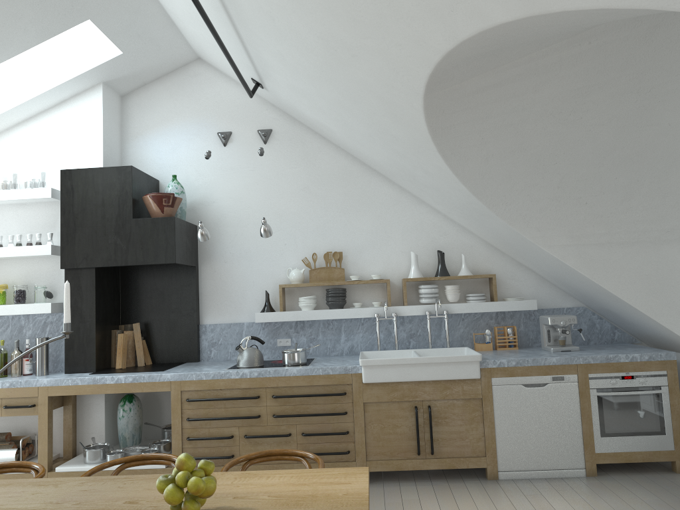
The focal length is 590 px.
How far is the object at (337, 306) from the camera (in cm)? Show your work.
Edges: (326, 303), (346, 303)
Actual size ≈ 19.8 cm
Size in pixels = 346 - 326 = 20 px
Depth = focal length × actual size / size in pixels = 590 × 19.8 / 20 = 584.1 cm
